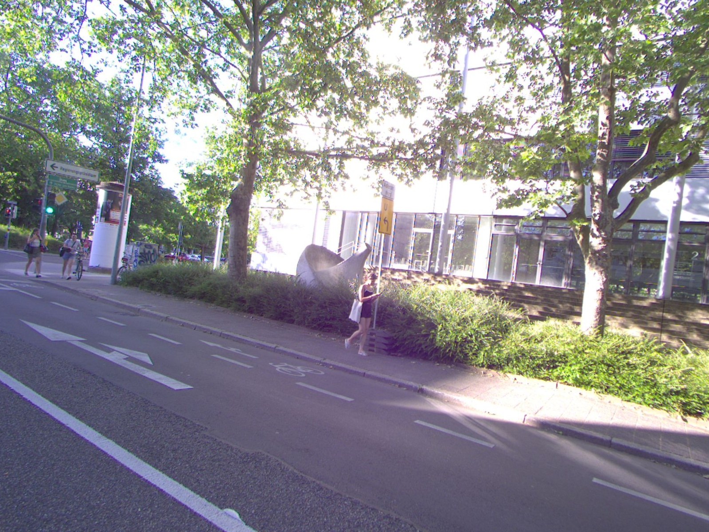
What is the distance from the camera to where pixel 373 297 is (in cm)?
876

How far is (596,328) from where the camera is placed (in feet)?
25.3

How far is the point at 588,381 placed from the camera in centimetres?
721

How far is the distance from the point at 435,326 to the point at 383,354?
1233 millimetres

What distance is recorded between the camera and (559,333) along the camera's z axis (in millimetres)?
8450

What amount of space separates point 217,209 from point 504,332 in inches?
453

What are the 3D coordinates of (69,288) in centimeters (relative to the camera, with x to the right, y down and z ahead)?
(-887, 68, 1416)

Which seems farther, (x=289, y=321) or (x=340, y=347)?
(x=289, y=321)

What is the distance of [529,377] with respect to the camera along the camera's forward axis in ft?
25.4

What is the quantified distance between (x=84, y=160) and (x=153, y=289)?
39.0 meters

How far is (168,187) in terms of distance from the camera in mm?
44927

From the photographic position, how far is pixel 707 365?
6678 mm

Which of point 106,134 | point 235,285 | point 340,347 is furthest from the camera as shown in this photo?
point 106,134

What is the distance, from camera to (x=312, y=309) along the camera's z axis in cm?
1065

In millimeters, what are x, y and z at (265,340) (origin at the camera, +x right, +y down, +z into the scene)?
(-1868, 1512, 9260)

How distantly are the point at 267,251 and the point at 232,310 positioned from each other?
1855 centimetres

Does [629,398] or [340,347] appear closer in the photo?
[629,398]

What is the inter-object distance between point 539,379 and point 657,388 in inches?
71.3

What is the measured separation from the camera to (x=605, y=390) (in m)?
7.06

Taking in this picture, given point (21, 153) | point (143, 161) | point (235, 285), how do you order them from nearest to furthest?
point (235, 285) < point (21, 153) < point (143, 161)

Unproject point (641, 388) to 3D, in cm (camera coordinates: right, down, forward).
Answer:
(465, 190, 677)

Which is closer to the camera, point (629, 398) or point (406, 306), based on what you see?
point (629, 398)

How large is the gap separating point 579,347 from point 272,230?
25239 millimetres
